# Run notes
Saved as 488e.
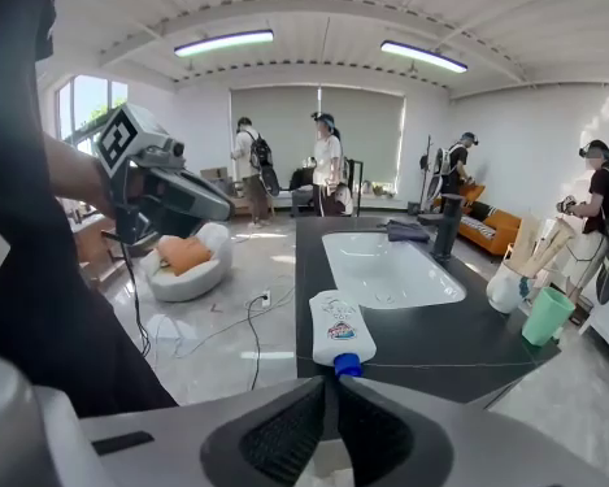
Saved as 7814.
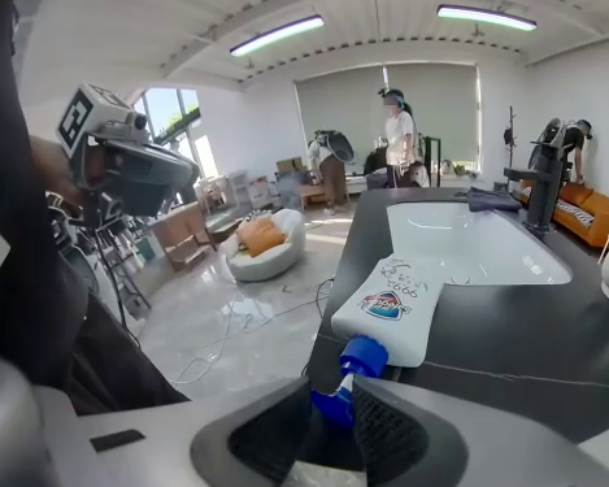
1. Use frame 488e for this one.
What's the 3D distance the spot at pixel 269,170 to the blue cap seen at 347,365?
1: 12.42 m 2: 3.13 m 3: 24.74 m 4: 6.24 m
2: 3.13 m
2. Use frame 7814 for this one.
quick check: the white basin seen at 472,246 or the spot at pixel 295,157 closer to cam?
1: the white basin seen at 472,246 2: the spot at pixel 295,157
1: the white basin seen at 472,246
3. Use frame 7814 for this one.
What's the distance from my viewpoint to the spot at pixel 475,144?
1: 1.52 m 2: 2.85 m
2: 2.85 m
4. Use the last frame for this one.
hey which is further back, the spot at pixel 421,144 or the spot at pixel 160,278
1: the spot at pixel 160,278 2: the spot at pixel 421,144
1: the spot at pixel 160,278
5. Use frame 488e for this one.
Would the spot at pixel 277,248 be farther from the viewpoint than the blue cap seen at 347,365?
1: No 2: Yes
2: Yes
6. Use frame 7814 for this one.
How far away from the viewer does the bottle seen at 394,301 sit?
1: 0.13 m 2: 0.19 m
1: 0.13 m
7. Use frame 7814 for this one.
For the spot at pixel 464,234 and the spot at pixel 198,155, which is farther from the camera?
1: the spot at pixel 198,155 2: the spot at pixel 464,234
1: the spot at pixel 198,155
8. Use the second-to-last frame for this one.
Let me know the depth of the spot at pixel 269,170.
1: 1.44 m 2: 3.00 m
2: 3.00 m
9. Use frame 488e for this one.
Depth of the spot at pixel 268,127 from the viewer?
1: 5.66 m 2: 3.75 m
2: 3.75 m
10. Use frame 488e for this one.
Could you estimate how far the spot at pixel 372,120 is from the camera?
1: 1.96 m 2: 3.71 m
2: 3.71 m
